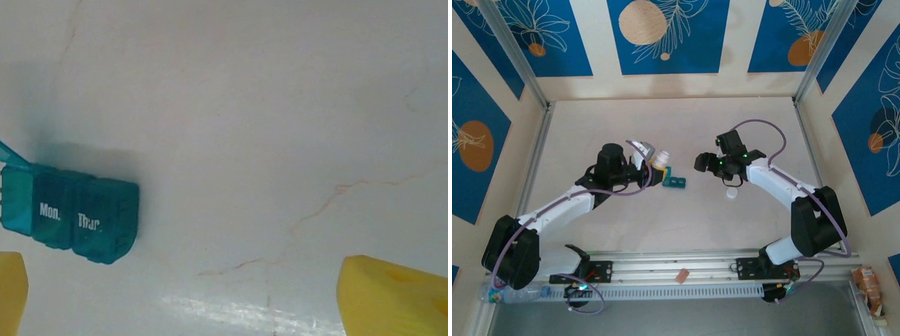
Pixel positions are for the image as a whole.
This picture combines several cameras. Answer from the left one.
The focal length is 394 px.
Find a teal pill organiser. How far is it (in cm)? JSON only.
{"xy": [69, 212], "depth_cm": 20.5}
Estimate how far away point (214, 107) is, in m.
0.188
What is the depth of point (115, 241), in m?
0.195
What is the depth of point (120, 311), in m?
0.223
